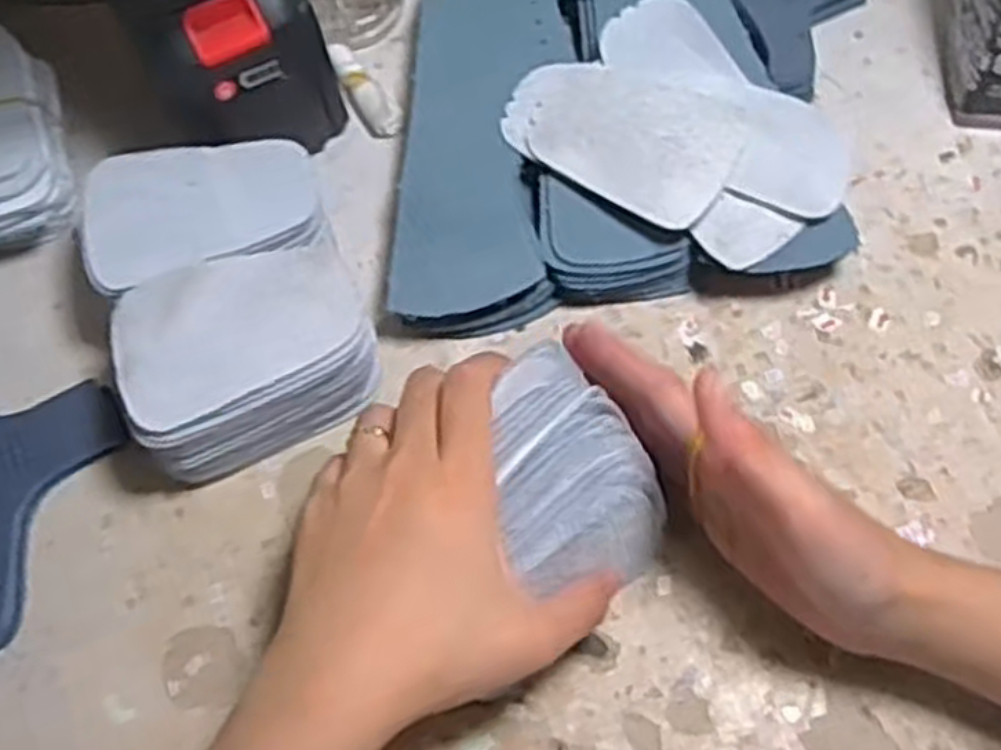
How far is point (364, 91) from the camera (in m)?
0.517
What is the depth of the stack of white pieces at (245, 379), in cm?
42.3
